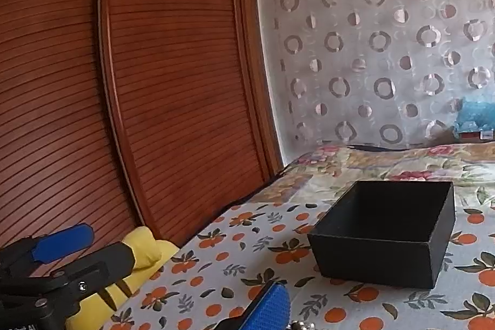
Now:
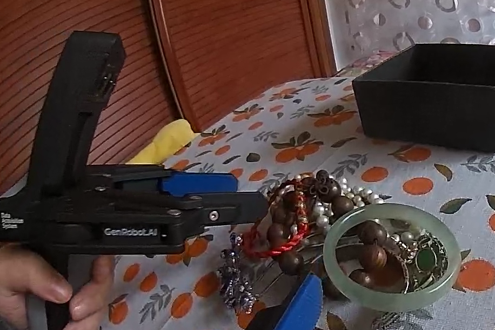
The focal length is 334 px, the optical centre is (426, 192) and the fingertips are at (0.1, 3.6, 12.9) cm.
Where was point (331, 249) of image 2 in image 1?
out of view
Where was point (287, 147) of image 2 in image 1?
[256, 284]
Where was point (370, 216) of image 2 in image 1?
out of view
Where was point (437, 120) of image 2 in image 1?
[381, 267]
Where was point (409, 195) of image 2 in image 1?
out of view
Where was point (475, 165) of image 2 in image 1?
[415, 302]
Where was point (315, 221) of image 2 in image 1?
out of view
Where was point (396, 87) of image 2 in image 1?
[345, 242]
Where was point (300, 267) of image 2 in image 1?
out of view
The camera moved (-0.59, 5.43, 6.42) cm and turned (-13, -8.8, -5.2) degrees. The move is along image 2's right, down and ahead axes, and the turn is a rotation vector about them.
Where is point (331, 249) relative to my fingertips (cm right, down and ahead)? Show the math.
Same point in image 1: out of view, so can't triangulate
Depth by eye ≈ 16.1 cm
Right of the camera ≈ -4.7 cm
Down from the camera ≈ 2.9 cm
Offset = (right, down, depth) - fingertips = (-4.7, 2.9, 16.1) - (0.1, 3.6, 12.9) = (-4.8, -0.7, 3.2) cm
Would closing now pinch that exact spot? no
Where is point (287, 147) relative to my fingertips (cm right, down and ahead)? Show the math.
Same point in image 1: (256, 284)
Lens distortion: too large to triangulate
Depth by eye ≈ 31.0 cm
Right of the camera ≈ -13.8 cm
Down from the camera ≈ -4.4 cm
Offset = (right, down, depth) - fingertips = (-13.8, -4.4, 31.0) - (0.1, 3.6, 12.9) = (-13.9, -8.0, 18.1) cm
Would closing now pinch that exact spot? no
